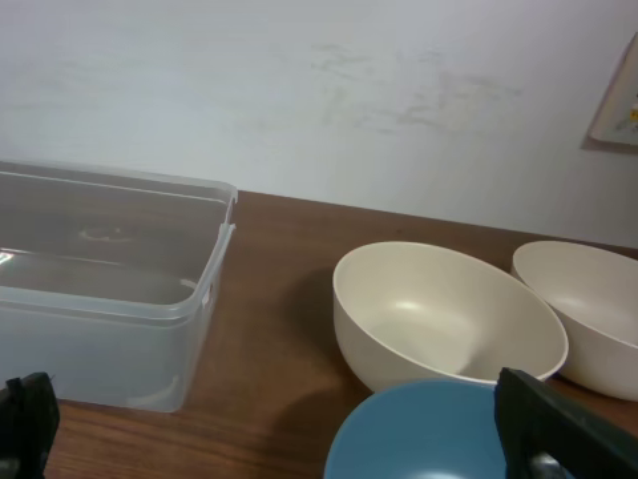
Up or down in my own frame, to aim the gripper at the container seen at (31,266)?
down
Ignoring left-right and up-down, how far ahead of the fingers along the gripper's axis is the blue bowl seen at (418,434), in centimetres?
11.6
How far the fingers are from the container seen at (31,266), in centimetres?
39.6
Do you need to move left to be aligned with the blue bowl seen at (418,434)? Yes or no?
No
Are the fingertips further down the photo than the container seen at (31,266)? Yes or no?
Yes
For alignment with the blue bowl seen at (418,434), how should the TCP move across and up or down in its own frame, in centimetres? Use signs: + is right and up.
9.2, -14.5
